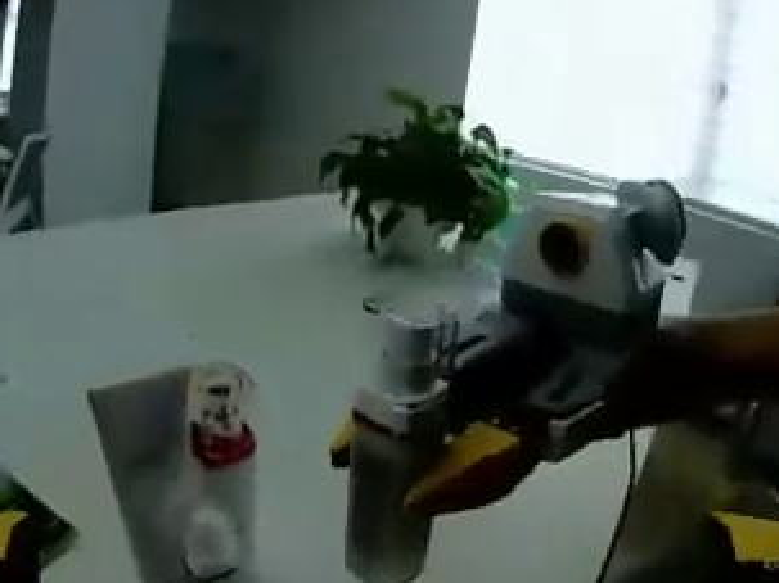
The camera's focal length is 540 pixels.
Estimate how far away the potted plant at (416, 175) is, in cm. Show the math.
Physical size ≈ 32.1 cm
Edge pixels: (375, 134), (480, 239)
Size in pixels = √((480 - 375)² + (239 - 134)²) = 148 px
Depth = focal length × physical size / size in pixels = 540 × 32.1 / 148 = 117.1 cm
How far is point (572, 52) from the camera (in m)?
2.28
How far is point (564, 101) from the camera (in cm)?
236.3
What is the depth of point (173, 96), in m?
3.76
